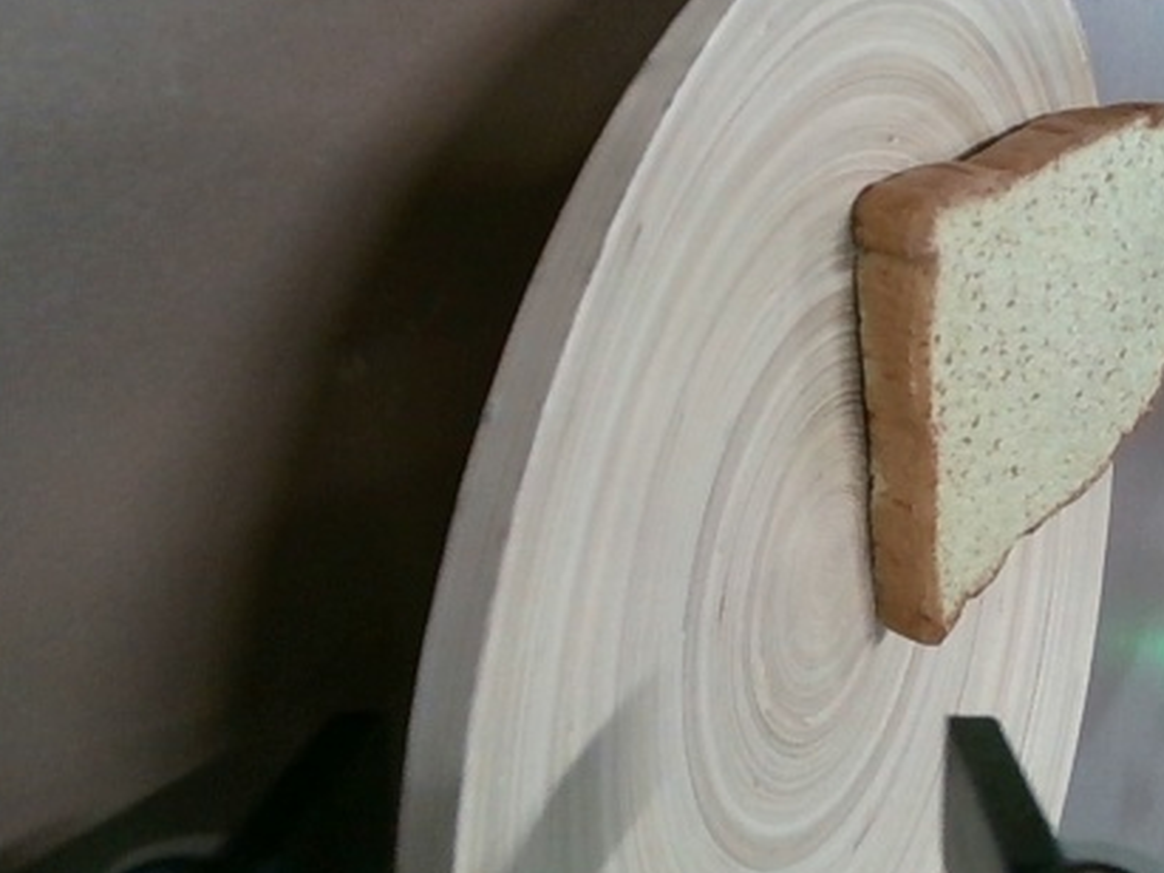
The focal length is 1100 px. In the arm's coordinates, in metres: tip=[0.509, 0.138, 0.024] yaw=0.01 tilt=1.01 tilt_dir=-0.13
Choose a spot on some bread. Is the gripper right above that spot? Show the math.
Bread: pixel (1040, 327)
Spot straight below the gripper: (608, 729)
Error right in the image ≈ 0.151 m
Error up in the image ≈ 0.037 m
Image right, in the arm's axes = (cos(yaw), sin(yaw)) = (cos(0.01), sin(0.01)) = (1.000, 0.010)
Image up, in the arm's axes = (-sin(yaw), cos(yaw)) = (-0.010, 1.000)
Move = error right × image right + error up × image up = 0.151 × (1.000, 0.010) + 0.037 × (-0.010, 1.000) = (0.151, 0.039) m
New position = tip + move = (0.509, 0.138) + (0.151, 0.039) = (0.660, 0.177) m
Length of the move = √(0.151² + 0.039²) = 0.156 m
Lined up (within 0.02 m)? 0.156 ≥ 0.02, so no
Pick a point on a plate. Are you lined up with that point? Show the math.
Plate: pixel (729, 582)
Spot straight below the gripper: (608, 729)
Error right in the image ≈ 0.047 m
Error up in the image ≈ 0.004 m
Image right, in the arm's axes = (cos(yaw), sin(yaw)) = (cos(0.01), sin(0.01)) = (1.000, 0.010)
Image up, in the arm's axes = (-sin(yaw), cos(yaw)) = (-0.010, 1.000)
Move = error right × image right + error up × image up = 0.047 × (1.000, 0.010) + 0.004 × (-0.010, 1.000) = (0.047, 0.004) m
New position = tip + move = (0.509, 0.138) + (0.047, 0.004) = (0.556, 0.142) m
Length of the move = √(0.047² + 0.004²) = 0.047 m
Lined up (within 0.02 m)? 0.047 ≥ 0.02, so no
